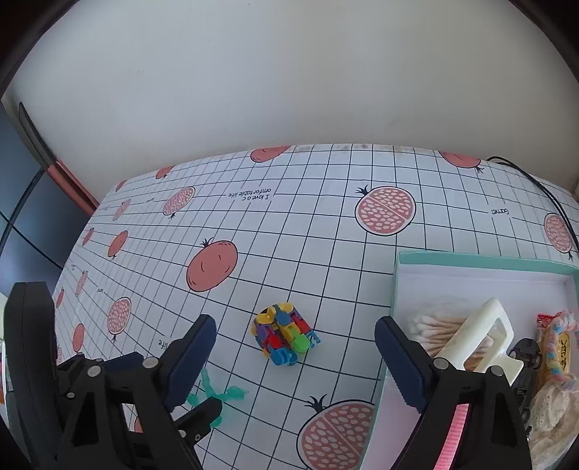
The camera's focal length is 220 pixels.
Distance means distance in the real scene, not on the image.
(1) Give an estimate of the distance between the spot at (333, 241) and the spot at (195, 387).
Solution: Approx. 19.5 centimetres
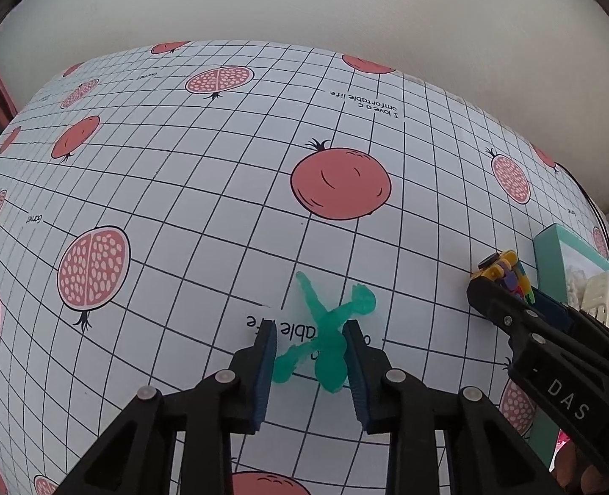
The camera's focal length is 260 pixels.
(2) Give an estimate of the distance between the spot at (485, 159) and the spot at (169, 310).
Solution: Approx. 30.1 centimetres
